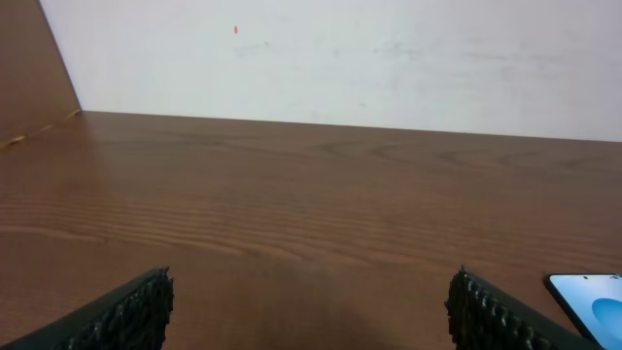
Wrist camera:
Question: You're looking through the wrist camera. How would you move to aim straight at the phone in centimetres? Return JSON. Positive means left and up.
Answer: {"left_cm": -25.0, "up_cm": -15.0}

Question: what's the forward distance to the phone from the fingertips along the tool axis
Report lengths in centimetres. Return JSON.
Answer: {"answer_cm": 13.9}

